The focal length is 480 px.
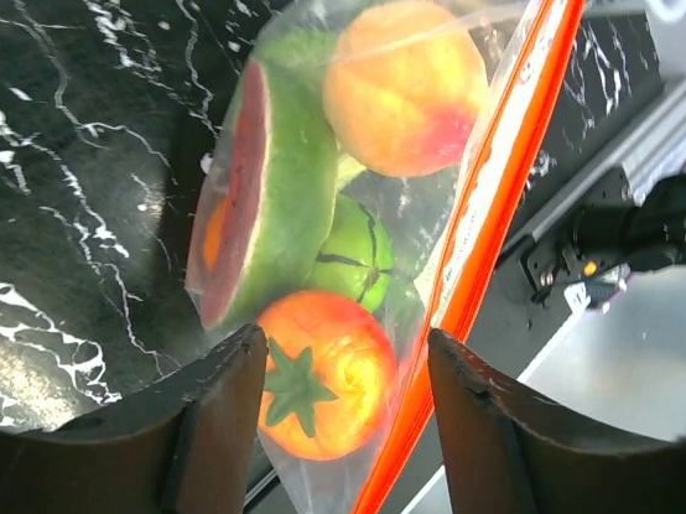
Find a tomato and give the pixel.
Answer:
(327, 375)

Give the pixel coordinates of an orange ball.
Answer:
(404, 88)

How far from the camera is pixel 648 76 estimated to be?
2.013ft

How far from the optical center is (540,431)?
7.5cm

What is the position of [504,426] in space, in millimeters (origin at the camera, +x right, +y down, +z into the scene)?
(27, 28, 79)

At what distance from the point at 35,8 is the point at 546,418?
364 millimetres

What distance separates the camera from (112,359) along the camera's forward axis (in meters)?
0.333

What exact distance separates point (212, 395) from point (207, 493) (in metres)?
0.018

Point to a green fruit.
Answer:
(354,253)

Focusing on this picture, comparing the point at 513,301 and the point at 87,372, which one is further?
the point at 513,301

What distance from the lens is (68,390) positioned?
0.321 metres

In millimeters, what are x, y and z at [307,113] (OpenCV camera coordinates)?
(-16, -67, 228)

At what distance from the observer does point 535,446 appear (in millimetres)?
64

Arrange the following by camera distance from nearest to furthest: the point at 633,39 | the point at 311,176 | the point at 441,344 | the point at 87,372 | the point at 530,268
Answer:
the point at 441,344, the point at 311,176, the point at 87,372, the point at 530,268, the point at 633,39

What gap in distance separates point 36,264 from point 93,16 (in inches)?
6.46

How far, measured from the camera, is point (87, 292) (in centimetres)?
32.4

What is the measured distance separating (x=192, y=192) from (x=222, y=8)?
136 millimetres

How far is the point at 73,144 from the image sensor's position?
31.7 cm

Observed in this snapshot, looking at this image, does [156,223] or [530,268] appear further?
[530,268]

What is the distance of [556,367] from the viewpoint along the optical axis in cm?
55.0

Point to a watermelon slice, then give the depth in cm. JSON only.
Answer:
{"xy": [268, 193], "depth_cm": 22.0}
